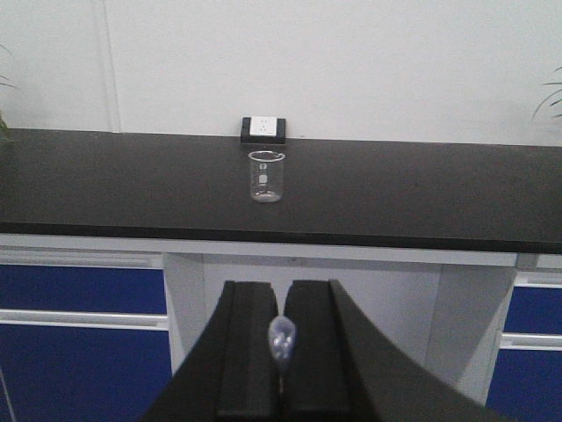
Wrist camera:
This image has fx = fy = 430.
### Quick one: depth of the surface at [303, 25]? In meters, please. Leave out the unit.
1.306

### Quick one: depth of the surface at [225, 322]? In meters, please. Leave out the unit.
0.097

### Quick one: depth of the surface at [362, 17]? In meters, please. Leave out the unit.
1.291

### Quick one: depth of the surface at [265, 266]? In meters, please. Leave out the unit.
1.258

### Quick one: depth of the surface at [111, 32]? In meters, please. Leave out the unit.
1.332

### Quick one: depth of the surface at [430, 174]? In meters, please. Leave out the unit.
1.095

